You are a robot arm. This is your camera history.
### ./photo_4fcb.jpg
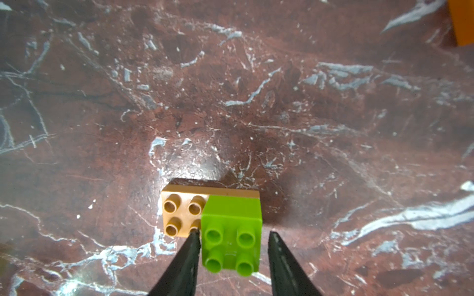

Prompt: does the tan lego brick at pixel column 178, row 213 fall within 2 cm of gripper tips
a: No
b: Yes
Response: a

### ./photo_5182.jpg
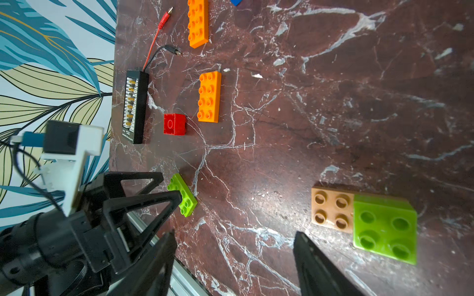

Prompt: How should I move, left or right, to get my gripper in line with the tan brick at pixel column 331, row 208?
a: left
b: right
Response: b

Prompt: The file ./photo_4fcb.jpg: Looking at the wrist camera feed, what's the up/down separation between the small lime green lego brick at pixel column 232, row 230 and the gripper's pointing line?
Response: Up: 1.2 cm.

